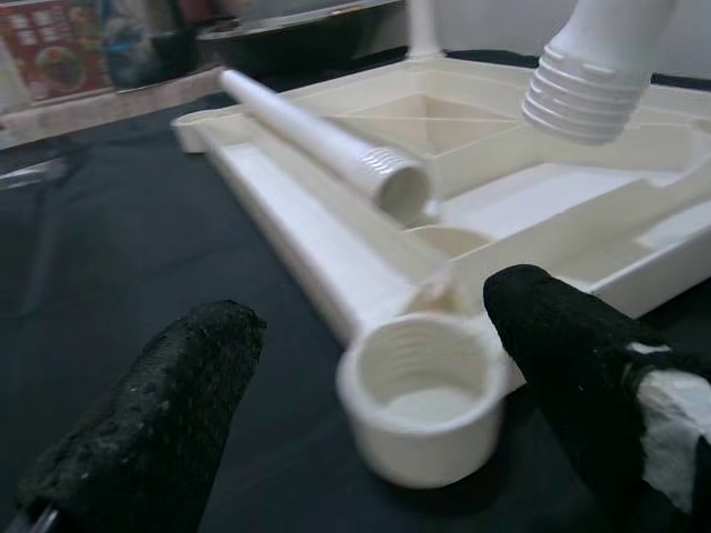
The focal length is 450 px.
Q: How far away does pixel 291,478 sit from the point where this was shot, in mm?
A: Pixel 291,478 appears at a camera distance of 171 millimetres.
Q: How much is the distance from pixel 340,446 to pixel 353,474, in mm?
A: Pixel 353,474 lies at a distance from pixel 340,446 of about 13 millimetres.
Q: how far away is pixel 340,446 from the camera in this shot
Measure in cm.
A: The camera is separated from pixel 340,446 by 17.8 centimetres.
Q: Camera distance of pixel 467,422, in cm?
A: The estimated depth of pixel 467,422 from the camera is 13.3 centimetres.
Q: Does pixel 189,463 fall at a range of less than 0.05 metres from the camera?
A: No
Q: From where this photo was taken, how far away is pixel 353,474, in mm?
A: The distance between the lens and pixel 353,474 is 167 millimetres.
